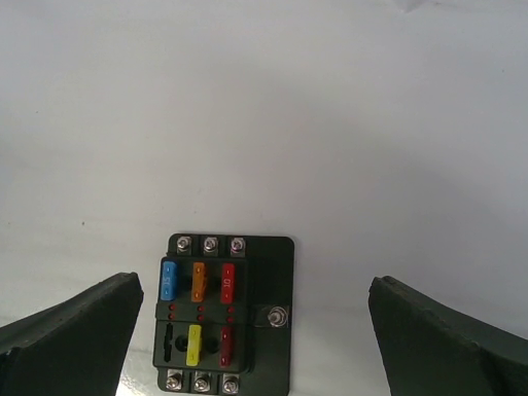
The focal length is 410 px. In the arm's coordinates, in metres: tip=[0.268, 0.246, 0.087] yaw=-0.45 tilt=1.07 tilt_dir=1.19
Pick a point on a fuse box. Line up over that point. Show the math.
Fuse box: pixel (225, 286)
Where the gripper would land: (266, 292)
Offset right in the image: about -0.017 m
Offset up in the image: about 0.003 m
Image right, in the arm's axes = (cos(yaw), sin(yaw)) = (cos(-0.45), sin(-0.45)) = (0.900, -0.435)
Image up, in the arm's axes = (-sin(yaw), cos(yaw)) = (0.435, 0.900)
Move = offset right * image right + offset up * image up = -0.017 * (0.900, -0.435) + 0.003 * (0.435, 0.900) = (-0.014, 0.010) m
Target = tip + move = (0.268, 0.246) + (-0.014, 0.010) = (0.254, 0.256) m
Distance to move = sqrt((-0.014)^2 + 0.010^2) = 0.017 m
Lined up to begin with (within 0.02 m)? 0.017 < 0.02, so yes
